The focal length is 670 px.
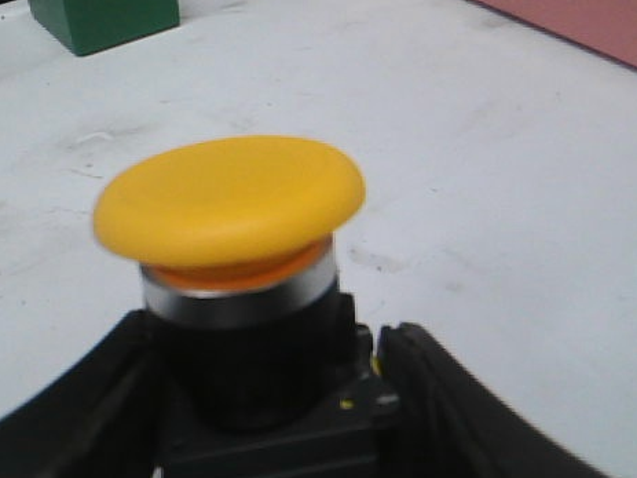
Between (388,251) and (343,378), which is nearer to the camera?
(343,378)

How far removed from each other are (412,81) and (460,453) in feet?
0.643

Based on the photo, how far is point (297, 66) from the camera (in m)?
0.267

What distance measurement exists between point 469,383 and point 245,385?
32 millimetres

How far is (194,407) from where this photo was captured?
0.103 meters

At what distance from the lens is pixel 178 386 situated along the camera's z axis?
0.345 ft

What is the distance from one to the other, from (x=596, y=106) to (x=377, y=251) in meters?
0.113

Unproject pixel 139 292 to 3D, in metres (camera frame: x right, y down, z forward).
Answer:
(-0.047, 0.014, 0.177)

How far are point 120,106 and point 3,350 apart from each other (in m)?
0.111

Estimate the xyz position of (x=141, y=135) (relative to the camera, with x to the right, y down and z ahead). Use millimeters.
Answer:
(-61, -36, 229)

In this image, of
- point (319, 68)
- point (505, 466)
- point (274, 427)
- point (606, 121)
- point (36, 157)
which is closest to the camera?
point (505, 466)

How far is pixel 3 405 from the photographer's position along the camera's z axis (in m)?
0.151

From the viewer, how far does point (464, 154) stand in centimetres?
22.7

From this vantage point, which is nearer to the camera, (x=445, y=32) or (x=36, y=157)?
(x=36, y=157)

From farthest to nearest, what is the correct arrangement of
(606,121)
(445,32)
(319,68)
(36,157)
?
(445,32) > (319,68) > (606,121) > (36,157)

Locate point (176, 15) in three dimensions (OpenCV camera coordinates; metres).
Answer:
(-0.061, -0.096, 0.284)

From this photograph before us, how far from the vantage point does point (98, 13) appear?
260 millimetres

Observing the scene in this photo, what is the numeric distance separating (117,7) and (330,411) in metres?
0.216

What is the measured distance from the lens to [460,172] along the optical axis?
0.718 feet

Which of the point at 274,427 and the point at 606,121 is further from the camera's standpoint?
the point at 606,121

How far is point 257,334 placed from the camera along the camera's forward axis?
96 mm

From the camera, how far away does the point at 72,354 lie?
6.35 inches

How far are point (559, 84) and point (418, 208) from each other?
0.094m
